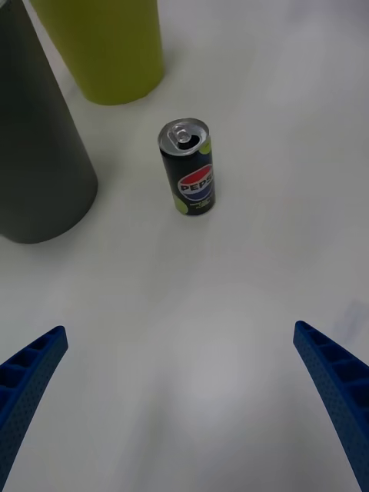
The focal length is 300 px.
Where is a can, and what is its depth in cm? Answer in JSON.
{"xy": [186, 151], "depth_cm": 28.9}
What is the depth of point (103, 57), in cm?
43.8
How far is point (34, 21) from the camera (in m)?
0.71
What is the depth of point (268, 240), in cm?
34.4
